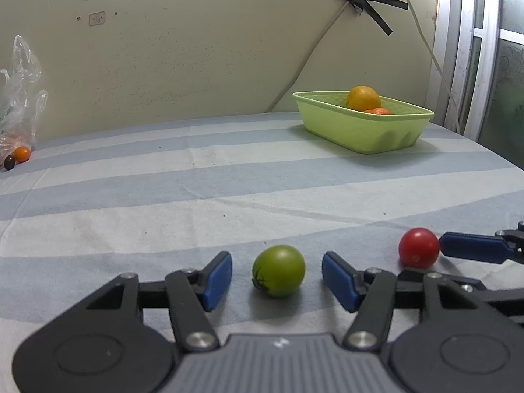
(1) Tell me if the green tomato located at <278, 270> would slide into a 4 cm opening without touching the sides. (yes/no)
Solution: yes
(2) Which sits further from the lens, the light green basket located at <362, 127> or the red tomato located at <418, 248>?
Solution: Probably the light green basket.
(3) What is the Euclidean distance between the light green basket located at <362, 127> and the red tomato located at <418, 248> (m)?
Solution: Looks like 0.179 m.
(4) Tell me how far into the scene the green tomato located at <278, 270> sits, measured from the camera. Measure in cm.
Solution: 13.7 cm from the camera.
